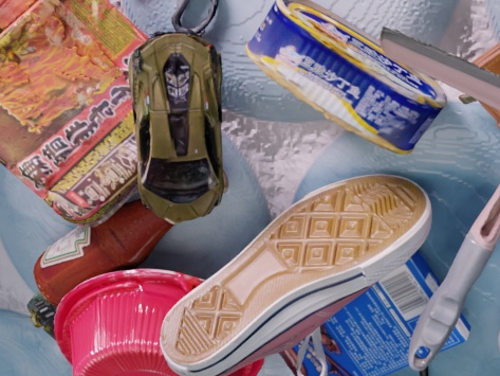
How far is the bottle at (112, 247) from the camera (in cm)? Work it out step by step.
Endpoints: (37, 287), (174, 221)
True size ≈ 13.3 cm
Apparent size = √((174 - 37)² + (287 - 221)²) = 152 px
Focal length ≈ 970 px
Distance = focal length × true size / apparent size = 970 × 13.3 / 152 = 84.9 cm
